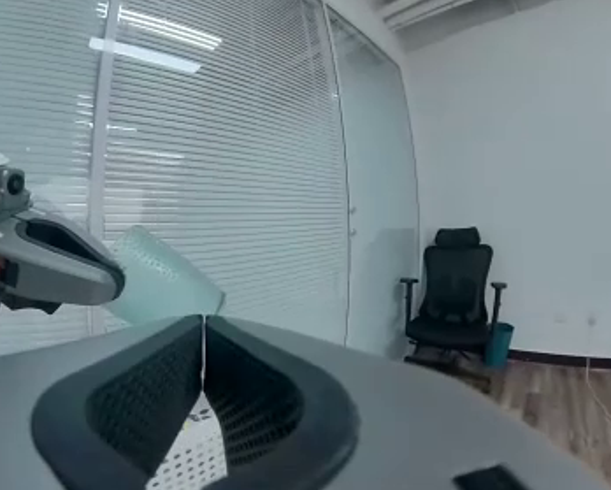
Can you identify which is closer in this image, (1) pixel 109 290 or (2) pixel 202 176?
(1) pixel 109 290

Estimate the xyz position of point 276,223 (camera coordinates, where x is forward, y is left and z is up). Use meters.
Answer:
(0.959, 0.100, 0.074)

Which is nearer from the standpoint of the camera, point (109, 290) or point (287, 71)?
point (109, 290)

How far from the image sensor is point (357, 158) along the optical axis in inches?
54.61

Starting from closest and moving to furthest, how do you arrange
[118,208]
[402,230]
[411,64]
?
[118,208], [402,230], [411,64]

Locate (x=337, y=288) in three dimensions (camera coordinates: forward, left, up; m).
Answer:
(1.295, -0.151, -0.201)

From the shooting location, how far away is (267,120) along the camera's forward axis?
898 mm

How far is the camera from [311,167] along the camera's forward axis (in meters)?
1.097

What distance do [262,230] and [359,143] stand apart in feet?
2.704

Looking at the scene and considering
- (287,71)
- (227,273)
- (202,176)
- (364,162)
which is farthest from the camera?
(364,162)

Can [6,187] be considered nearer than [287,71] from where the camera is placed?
Yes

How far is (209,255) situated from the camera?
75.6cm

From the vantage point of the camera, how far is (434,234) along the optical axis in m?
2.236

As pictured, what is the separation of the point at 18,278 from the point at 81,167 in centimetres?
52.7

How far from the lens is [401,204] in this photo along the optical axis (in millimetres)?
1869

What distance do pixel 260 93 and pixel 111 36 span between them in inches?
21.75

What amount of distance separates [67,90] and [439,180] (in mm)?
2432

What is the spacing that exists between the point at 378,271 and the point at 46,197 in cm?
158.5

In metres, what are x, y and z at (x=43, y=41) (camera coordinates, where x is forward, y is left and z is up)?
(0.305, 0.599, 0.487)

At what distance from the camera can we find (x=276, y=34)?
924mm

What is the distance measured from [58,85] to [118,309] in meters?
0.640

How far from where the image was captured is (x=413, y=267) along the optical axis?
83.36 inches

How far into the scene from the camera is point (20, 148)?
12.98 inches
